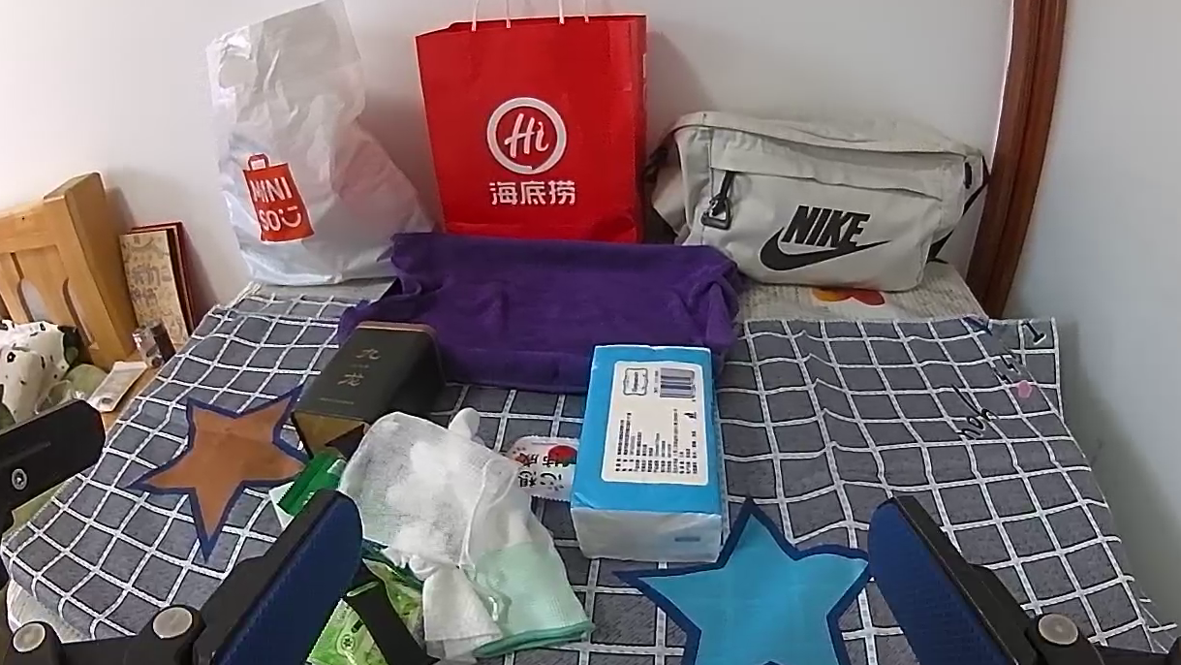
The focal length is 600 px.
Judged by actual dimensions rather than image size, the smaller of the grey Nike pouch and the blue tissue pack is the blue tissue pack.
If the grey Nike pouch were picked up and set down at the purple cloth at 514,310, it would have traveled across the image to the left.
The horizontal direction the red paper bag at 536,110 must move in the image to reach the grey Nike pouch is right.
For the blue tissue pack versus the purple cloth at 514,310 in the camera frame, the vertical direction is down.
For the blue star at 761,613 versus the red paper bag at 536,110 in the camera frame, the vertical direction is down.
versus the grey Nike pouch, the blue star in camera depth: closer
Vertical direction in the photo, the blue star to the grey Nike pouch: up.
